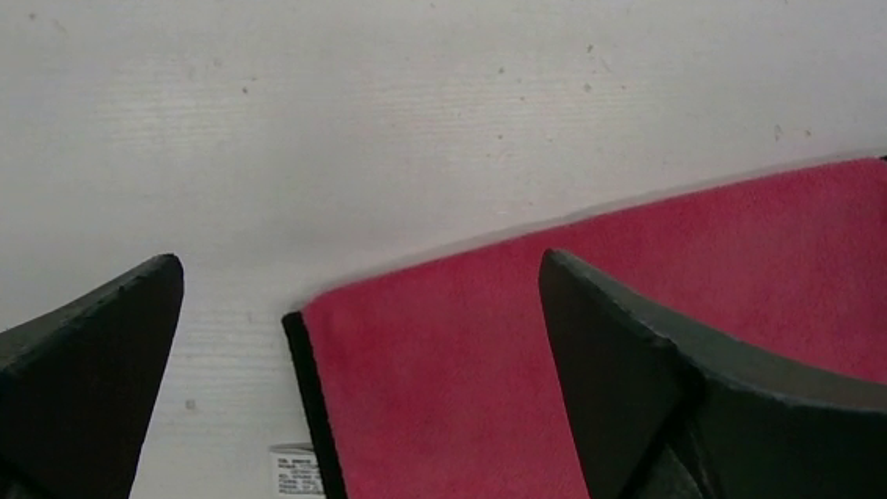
The estimated width of the small white label is 20 millimeters.
The red cloth has a depth from the camera of 269 millimeters.
From where the picture was taken, the small white label is about 275 millimeters away.
